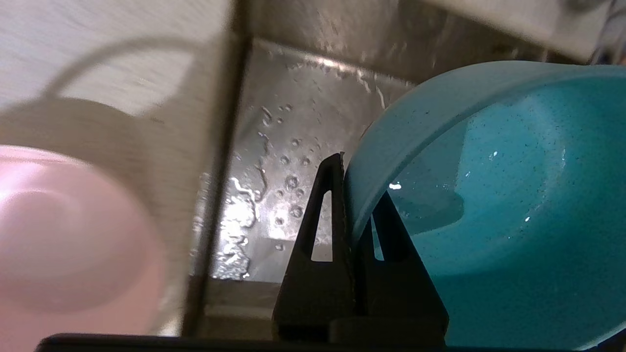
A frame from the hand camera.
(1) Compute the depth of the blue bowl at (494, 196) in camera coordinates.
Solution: 15.7cm
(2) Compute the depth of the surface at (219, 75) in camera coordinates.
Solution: 19.5cm
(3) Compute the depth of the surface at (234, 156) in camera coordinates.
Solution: 40.5cm
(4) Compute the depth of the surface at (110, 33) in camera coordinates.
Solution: 17.3cm
